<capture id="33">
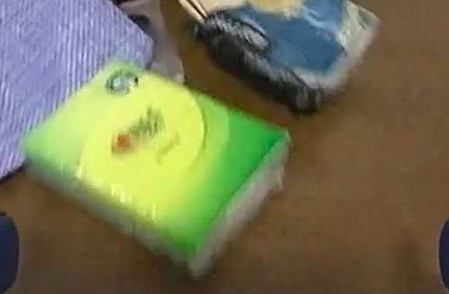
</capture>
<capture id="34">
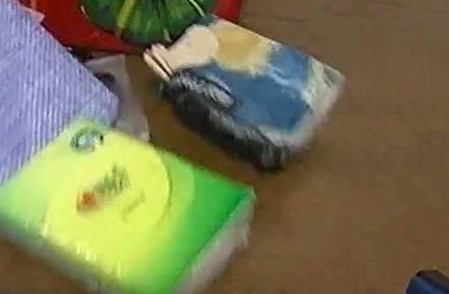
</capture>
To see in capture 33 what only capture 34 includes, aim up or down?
up
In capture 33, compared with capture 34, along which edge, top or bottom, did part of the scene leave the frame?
top
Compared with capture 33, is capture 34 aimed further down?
no
